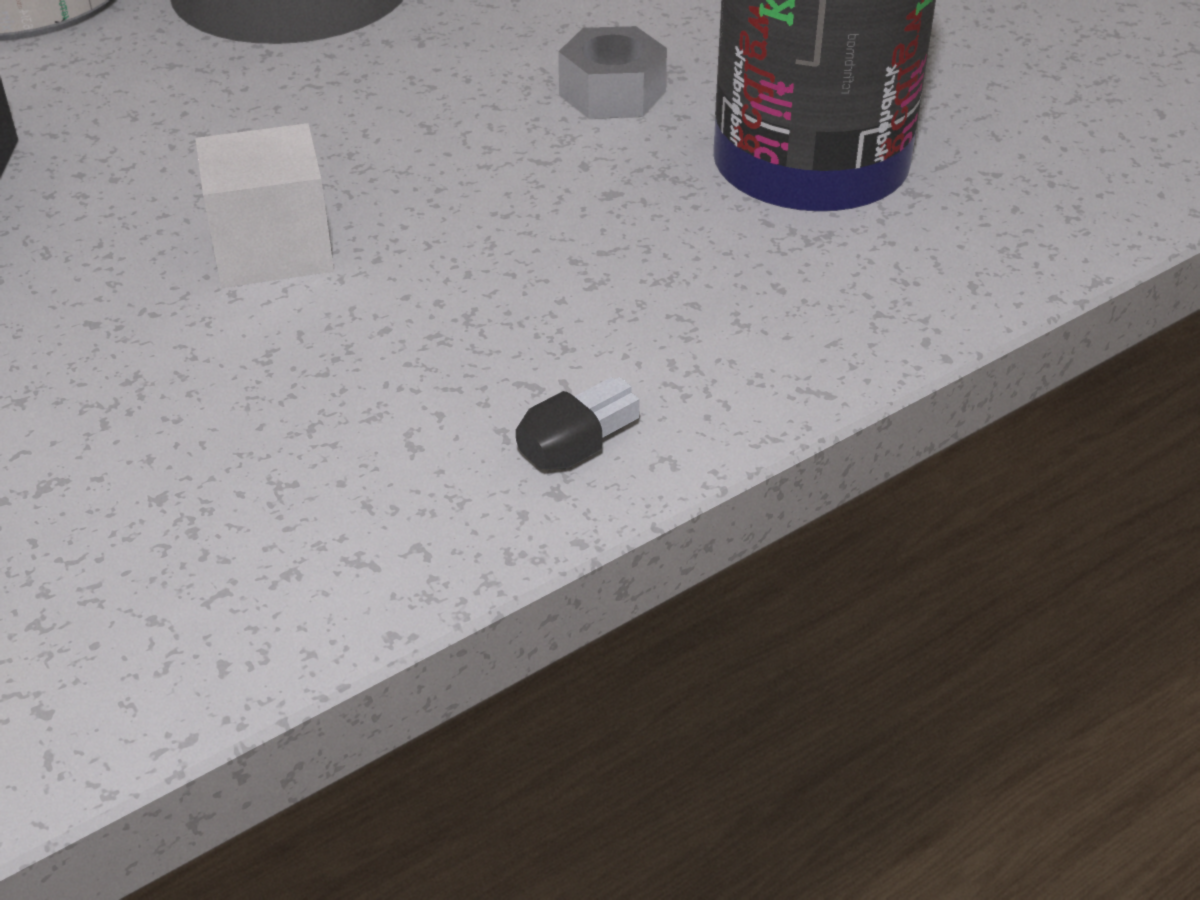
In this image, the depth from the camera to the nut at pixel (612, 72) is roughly fifty-four centimetres.
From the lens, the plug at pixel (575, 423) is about forty-one centimetres away.
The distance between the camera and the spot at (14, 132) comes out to fifty-three centimetres.
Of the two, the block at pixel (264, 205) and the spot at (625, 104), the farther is the spot at (625, 104).
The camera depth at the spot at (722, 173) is fifty-two centimetres.
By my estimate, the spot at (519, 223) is fifty centimetres from the camera.
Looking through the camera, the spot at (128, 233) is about fifty centimetres away.
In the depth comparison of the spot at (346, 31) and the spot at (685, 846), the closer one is the spot at (346, 31).
